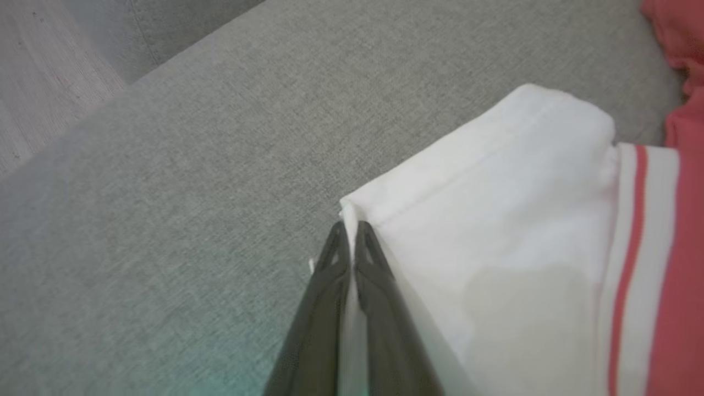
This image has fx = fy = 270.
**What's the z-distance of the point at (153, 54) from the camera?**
Roughly 22 cm.

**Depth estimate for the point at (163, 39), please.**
About 21 cm from the camera.

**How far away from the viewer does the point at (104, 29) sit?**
I'd say 20 cm.

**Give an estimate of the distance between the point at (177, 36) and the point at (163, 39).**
About 1 cm apart.

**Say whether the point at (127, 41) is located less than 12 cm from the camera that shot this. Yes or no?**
no

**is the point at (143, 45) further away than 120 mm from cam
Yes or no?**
yes

